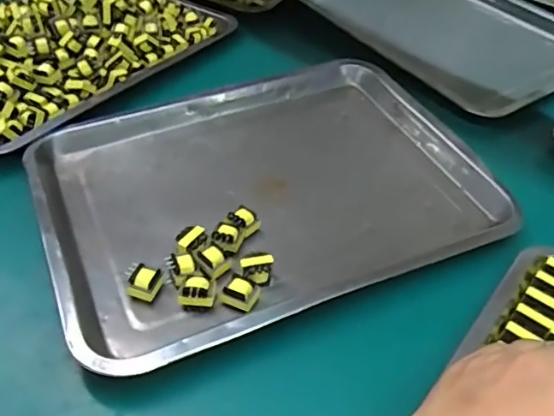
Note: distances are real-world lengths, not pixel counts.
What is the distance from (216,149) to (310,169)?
0.096 m

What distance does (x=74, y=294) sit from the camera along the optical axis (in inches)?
13.92

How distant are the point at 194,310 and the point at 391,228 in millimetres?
185

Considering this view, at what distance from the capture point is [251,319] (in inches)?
13.69

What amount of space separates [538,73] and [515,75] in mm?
27

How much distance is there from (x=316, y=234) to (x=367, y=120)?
0.575ft

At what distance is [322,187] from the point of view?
1.601 ft

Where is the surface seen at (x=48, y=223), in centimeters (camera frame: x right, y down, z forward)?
(-17.6, 1.2, 39.5)

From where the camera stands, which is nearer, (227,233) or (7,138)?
(227,233)

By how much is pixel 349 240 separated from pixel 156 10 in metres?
0.413

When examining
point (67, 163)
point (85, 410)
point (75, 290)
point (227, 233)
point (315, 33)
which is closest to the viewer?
point (85, 410)

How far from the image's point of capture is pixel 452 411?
0.244 meters

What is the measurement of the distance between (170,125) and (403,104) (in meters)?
0.246

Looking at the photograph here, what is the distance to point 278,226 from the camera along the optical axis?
1.460 ft

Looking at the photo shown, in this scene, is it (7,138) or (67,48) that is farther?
(67,48)

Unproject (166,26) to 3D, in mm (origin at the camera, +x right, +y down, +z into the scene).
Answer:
(-140, -229, 653)

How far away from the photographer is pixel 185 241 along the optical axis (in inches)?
15.71

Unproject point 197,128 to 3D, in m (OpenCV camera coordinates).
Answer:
(-0.083, -0.082, 0.532)

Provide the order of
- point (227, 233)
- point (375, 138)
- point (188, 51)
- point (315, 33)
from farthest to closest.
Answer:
point (315, 33), point (188, 51), point (375, 138), point (227, 233)

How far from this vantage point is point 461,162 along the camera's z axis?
498 mm

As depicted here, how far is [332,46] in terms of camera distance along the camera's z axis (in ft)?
2.440

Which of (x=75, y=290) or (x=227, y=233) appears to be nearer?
(x=75, y=290)

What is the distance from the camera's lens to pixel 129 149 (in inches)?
19.74
